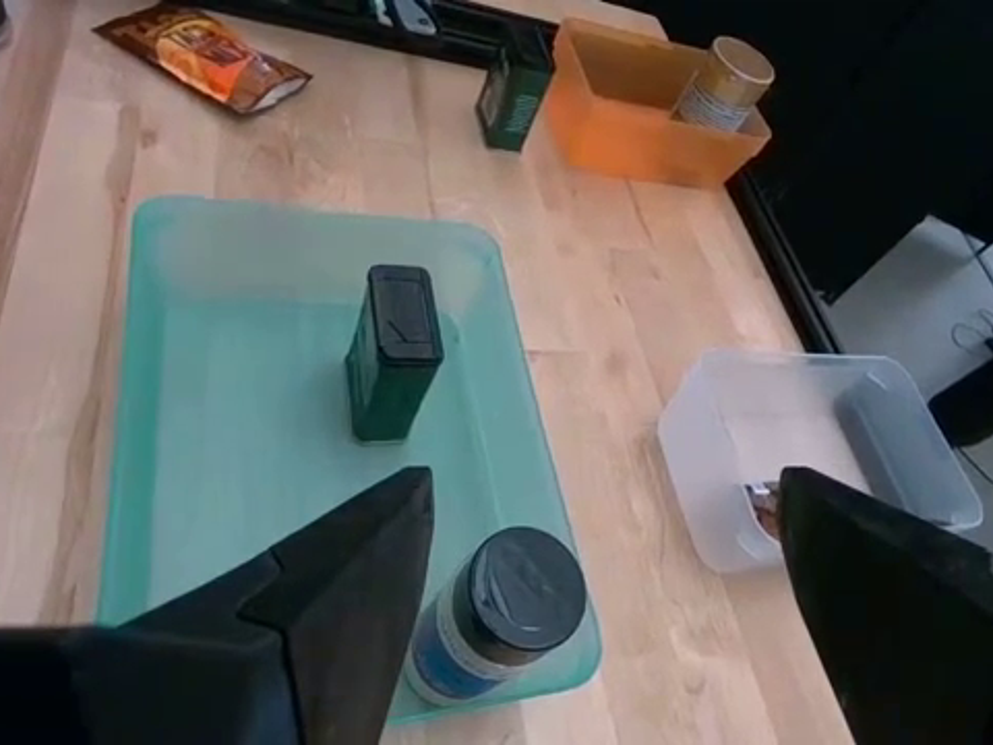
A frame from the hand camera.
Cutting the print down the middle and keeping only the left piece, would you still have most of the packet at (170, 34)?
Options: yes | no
yes

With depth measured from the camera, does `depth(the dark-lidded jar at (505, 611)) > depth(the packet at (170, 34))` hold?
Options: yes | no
no

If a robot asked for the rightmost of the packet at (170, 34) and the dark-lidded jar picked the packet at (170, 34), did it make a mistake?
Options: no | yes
yes

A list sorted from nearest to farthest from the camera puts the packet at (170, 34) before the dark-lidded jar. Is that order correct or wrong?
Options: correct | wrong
wrong

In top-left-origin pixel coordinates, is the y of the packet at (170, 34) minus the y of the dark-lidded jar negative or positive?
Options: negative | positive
negative

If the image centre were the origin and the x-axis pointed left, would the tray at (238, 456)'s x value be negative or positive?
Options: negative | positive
positive

